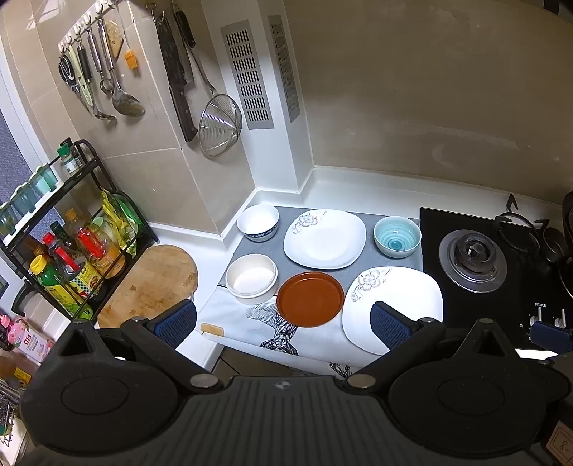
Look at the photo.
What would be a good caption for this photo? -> Plates and bowls are laid out on a kitchen counter next to a stove.
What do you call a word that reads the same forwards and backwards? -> A word that reads the same both ways is called a palindrome.
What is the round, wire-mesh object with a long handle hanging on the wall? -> A mesh strainer
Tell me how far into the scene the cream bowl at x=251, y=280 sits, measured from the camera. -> 63 cm.
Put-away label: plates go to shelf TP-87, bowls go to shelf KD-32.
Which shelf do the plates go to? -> Shelf TP-87
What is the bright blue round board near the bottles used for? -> The round board is brown, not blue
